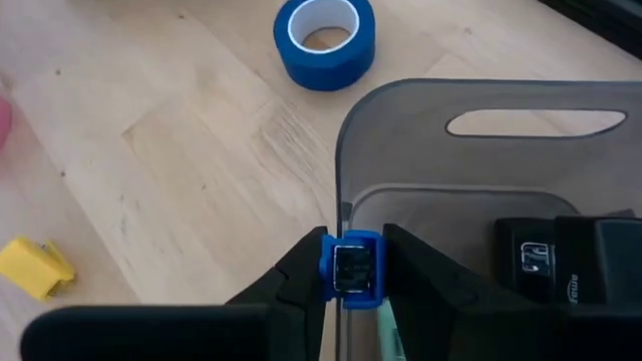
Between pixel (142,167) and the black stapler at (562,263), the one more in the foreground is the black stapler at (562,263).
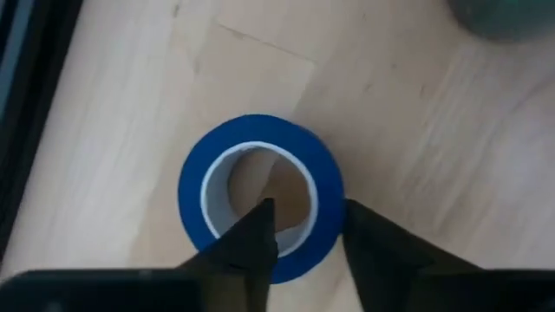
Between pixel (70,235) and the tape at (326,178), the one more in the foreground is the tape at (326,178).
